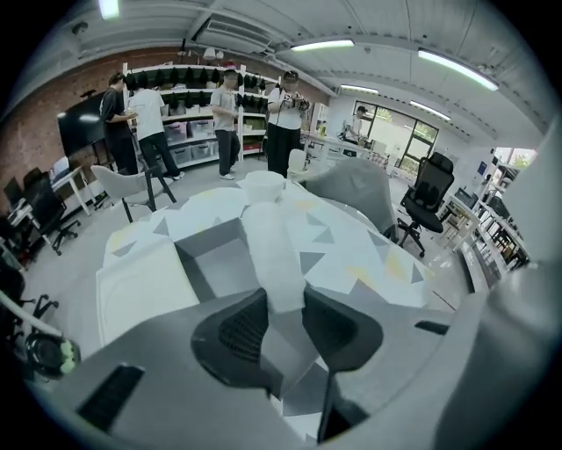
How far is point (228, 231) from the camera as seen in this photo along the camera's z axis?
25.3 cm

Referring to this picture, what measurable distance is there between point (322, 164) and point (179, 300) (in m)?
1.742

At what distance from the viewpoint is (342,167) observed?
0.681 meters

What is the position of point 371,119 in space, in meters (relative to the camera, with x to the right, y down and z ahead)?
(3.636, -4.234, 3.925)

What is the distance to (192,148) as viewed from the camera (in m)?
1.961

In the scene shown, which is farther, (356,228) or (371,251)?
(356,228)

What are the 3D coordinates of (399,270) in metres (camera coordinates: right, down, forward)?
(0.296, 0.119, 0.260)

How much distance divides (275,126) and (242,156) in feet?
5.740

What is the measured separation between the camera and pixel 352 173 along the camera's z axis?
670 mm

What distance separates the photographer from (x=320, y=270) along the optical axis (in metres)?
0.251

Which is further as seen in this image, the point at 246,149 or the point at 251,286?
the point at 246,149

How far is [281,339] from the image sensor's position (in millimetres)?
147

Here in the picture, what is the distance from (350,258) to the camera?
281 millimetres

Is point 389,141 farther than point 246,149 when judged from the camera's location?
Yes

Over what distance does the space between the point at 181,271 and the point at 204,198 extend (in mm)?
301

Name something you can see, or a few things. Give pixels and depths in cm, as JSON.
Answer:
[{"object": "box", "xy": [212, 264], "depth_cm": 22.1}]

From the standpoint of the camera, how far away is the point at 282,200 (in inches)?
16.93

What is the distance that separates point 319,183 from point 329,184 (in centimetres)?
6.6
